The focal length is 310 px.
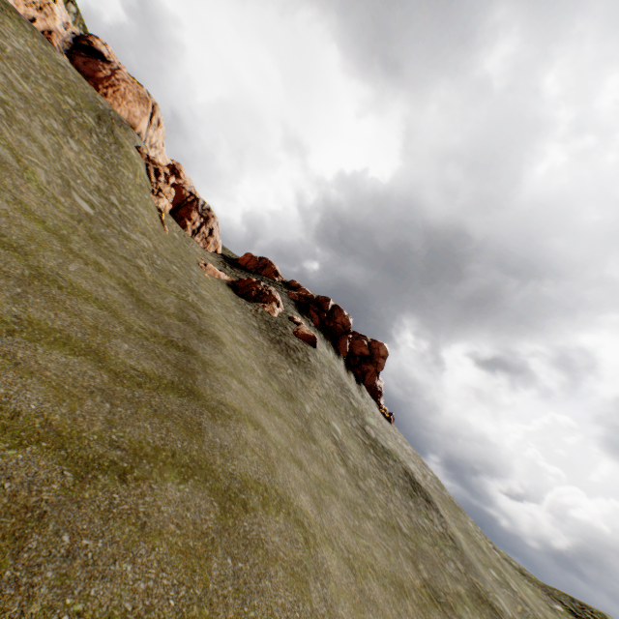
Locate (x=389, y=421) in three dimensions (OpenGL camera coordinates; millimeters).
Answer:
(11545, -16163, -44781)

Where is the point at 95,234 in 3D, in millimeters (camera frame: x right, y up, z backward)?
(-10534, 3686, -15219)

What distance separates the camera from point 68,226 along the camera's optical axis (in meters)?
13.5

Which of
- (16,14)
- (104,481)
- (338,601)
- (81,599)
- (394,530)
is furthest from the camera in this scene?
(16,14)

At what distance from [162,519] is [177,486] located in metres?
0.89

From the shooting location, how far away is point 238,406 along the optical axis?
11359 mm

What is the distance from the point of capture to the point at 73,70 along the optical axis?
104ft

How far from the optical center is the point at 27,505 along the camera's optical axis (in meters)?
4.56

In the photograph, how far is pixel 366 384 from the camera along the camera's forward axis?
48.0m

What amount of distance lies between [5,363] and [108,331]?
11.8ft

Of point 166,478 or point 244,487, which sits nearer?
point 166,478

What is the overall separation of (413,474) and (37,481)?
2650 cm

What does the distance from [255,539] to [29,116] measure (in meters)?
23.1

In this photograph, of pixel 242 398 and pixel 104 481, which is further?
pixel 242 398

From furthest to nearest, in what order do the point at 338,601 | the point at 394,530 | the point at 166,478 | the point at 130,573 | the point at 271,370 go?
the point at 271,370 → the point at 394,530 → the point at 338,601 → the point at 166,478 → the point at 130,573

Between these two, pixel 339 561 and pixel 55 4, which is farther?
pixel 55 4

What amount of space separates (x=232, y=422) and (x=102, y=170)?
2164 cm

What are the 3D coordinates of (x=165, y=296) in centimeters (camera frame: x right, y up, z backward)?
(-764, 69, -1647)

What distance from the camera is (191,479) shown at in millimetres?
6965

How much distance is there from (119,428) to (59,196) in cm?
1382

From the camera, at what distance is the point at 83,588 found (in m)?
4.19

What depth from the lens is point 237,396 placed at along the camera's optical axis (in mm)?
12180

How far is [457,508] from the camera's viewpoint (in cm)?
3456
